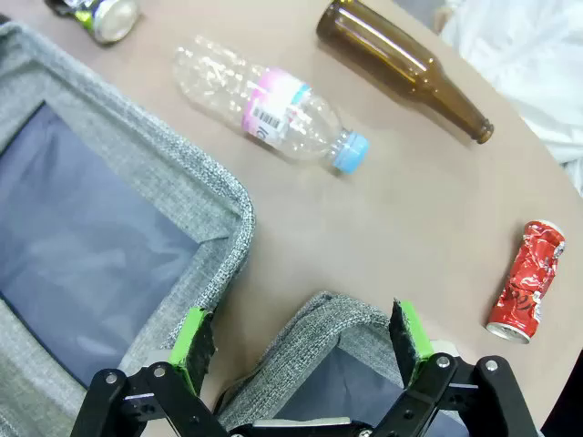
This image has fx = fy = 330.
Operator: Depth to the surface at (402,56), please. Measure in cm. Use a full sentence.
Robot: Along the camera's viewing axis, the surface at (402,56) is 26 cm out.
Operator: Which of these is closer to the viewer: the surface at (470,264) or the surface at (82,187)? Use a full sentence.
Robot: From the camera's viewpoint, the closer of the surface at (470,264) and the surface at (82,187) is the surface at (82,187).
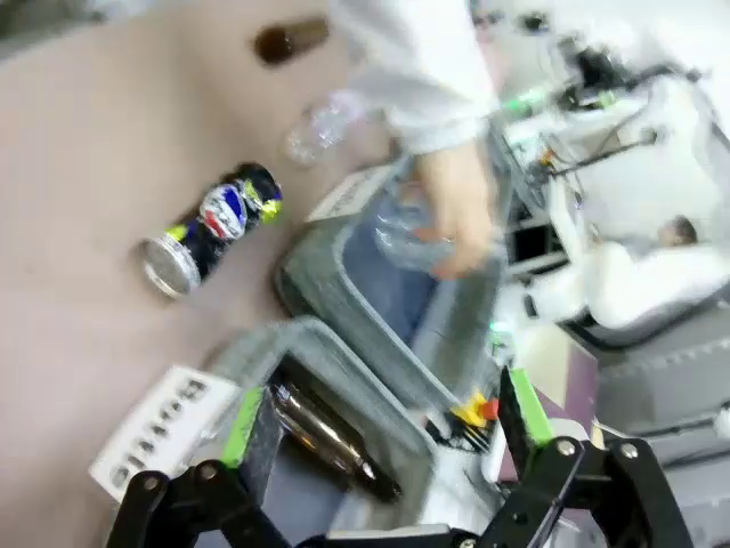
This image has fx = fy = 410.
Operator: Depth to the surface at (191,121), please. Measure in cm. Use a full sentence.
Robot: Along the camera's viewing axis, the surface at (191,121) is 36 cm out.
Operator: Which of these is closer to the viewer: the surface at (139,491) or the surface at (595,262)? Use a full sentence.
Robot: From the camera's viewpoint, the closer of the surface at (139,491) and the surface at (595,262) is the surface at (139,491).
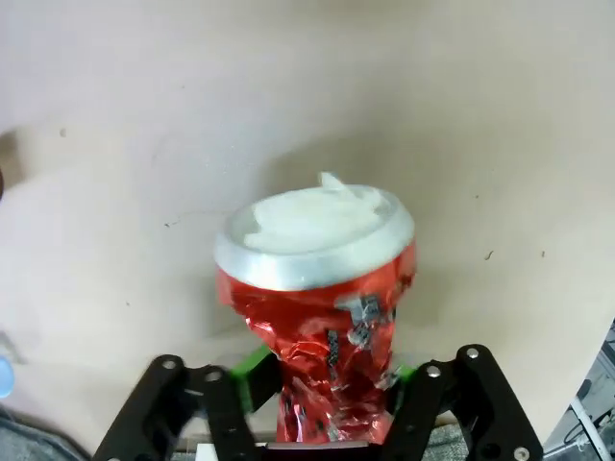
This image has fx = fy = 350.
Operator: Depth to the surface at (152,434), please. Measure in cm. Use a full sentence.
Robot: Along the camera's viewing axis, the surface at (152,434) is 8 cm out.
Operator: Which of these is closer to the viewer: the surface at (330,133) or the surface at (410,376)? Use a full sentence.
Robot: From the camera's viewpoint, the closer of the surface at (330,133) and the surface at (410,376) is the surface at (410,376).
